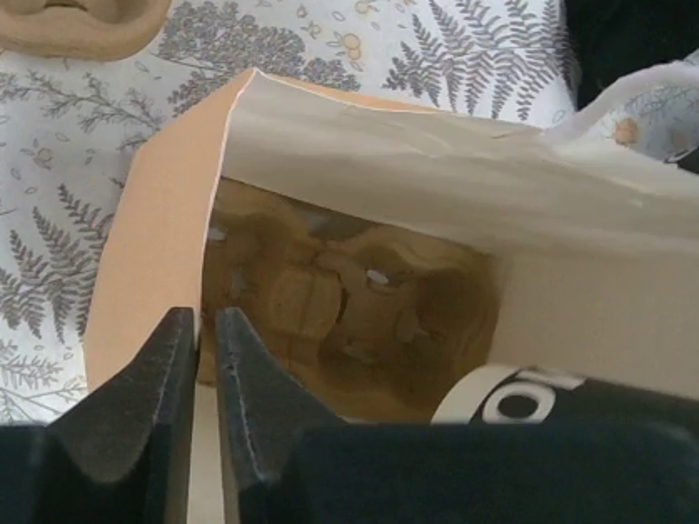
1. Depth estimate for the spot at pixel <563, 117>, please. Answer in cm.
51.6
2. I'd like to know which is nearer the camera: the spot at pixel <526, 166> or the spot at pixel <507, 19>.
spot at pixel <526, 166>
3. What's the range from the camera to the spot at pixel <686, 302>? Answer in cm.
29.1
4. Estimate the distance that separates the spot at pixel <563, 117> and the spot at pixel <643, 486>. Answer in cm.
51.0
5. Estimate the camera's range to the spot at pixel <287, 64>. Answer in cm.
43.7
6. Estimate the camera's range to the spot at pixel <316, 177>. Answer in cm.
32.5
7. Report the depth value at the spot at pixel <643, 486>. Answer in cm.
3.6
8. In the actual world, the spot at pixel <287, 64> is how far from the spot at pixel <507, 19>? Answer in cm.
16.2
